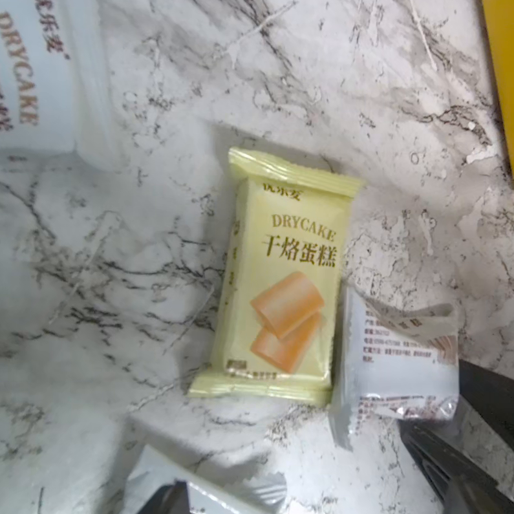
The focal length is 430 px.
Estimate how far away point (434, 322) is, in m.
0.200
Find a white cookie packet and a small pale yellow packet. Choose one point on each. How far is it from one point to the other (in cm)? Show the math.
White cookie packet: pixel (398, 348), depth ≈ 16.5 cm
Small pale yellow packet: pixel (286, 243), depth ≈ 14.8 cm
Offset in the image plane ≈ 5.5 cm
Depth offset = 16.5 - 14.8 = 1.7 cm
Total distance = √(offset in the image plane² + depth offset²) = √(5.5² + 1.7²) = 5.8 cm
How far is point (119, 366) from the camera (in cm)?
13.4
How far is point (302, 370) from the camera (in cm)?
15.1
